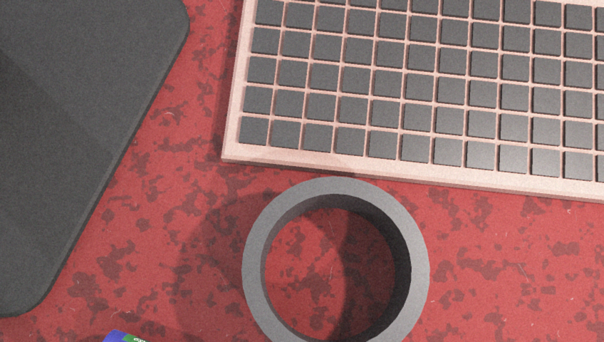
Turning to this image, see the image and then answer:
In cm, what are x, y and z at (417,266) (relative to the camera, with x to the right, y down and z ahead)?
(5.8, 4.8, 28.3)

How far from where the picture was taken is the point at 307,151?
33.0cm

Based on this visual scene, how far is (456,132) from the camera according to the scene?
33.1 centimetres

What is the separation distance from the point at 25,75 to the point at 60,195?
79mm

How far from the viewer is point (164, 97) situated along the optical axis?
35.1cm

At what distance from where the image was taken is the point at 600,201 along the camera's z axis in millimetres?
333

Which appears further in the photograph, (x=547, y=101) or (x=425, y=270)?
(x=547, y=101)

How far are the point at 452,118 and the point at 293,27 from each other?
0.364ft

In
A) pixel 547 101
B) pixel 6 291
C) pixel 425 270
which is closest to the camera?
pixel 425 270

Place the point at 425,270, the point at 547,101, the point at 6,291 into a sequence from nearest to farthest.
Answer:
the point at 425,270, the point at 6,291, the point at 547,101

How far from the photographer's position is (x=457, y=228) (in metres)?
0.336

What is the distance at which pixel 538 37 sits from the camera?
0.345 meters

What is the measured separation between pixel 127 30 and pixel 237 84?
7.9 cm

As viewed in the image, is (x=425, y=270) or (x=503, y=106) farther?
(x=503, y=106)

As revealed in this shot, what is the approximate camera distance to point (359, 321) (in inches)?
12.72

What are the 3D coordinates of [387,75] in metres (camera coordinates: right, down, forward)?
(0.051, -0.057, 0.338)

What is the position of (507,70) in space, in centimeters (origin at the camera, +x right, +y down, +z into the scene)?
(12.4, -6.0, 34.0)

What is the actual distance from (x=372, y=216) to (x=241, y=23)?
0.472ft

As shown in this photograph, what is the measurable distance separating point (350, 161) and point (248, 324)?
110 mm

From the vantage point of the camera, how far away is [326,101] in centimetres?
33.4

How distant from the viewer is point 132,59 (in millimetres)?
345

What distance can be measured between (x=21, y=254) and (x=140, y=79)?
0.399 feet
